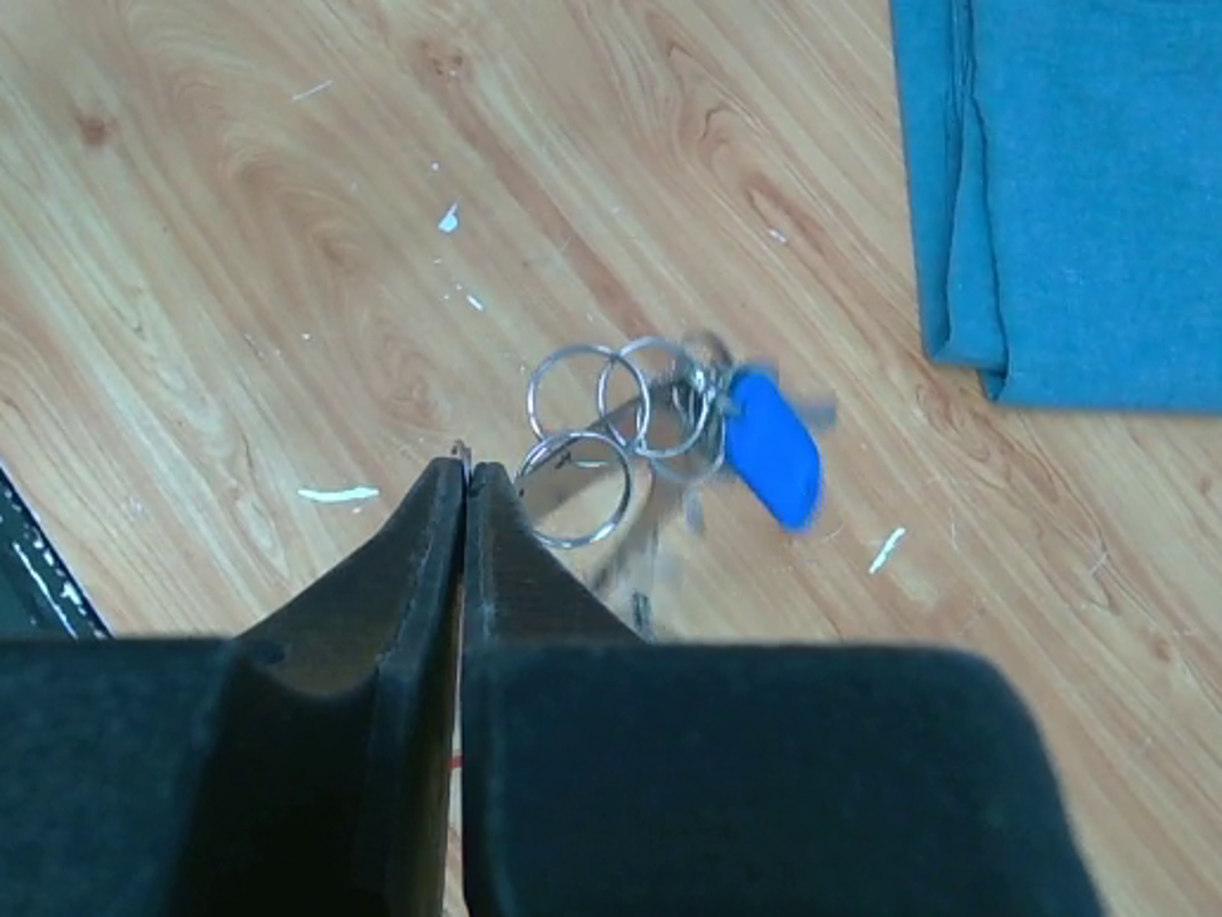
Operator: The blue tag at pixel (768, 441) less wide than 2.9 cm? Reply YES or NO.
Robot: NO
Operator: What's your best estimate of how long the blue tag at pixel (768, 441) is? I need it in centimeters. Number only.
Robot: 6.6
